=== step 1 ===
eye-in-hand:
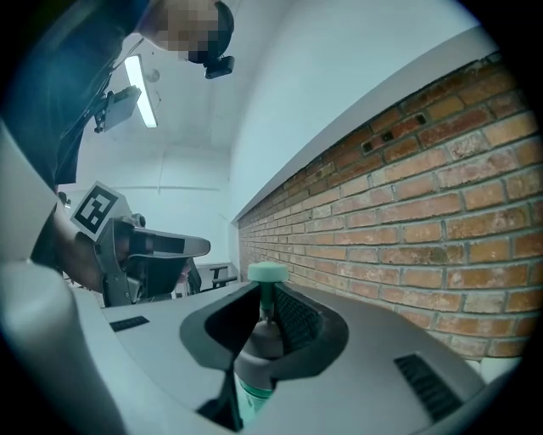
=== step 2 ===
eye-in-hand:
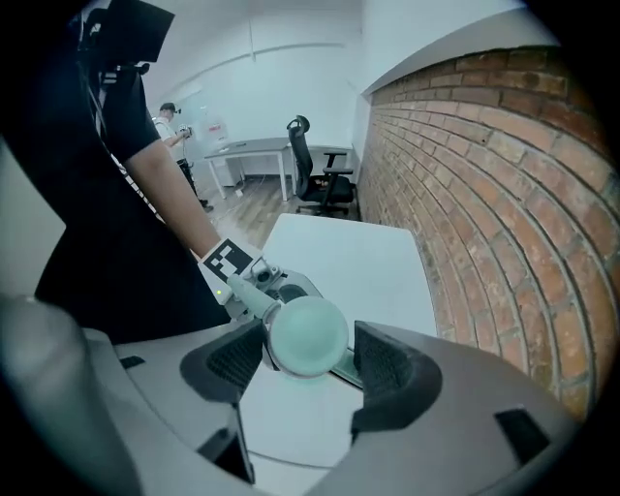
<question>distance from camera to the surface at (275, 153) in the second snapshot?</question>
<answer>Around 1503 millimetres</answer>
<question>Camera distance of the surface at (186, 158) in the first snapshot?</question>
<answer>Around 2237 millimetres</answer>
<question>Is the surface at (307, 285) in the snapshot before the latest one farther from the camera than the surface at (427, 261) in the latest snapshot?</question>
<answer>Yes</answer>
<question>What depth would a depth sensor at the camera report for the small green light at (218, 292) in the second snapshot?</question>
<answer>Around 176 millimetres</answer>
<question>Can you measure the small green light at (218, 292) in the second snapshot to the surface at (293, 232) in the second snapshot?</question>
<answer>Around 419 millimetres</answer>
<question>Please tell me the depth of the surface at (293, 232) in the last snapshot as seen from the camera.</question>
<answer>Around 569 millimetres</answer>
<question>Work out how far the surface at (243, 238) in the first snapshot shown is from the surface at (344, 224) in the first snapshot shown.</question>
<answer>Around 1660 millimetres</answer>
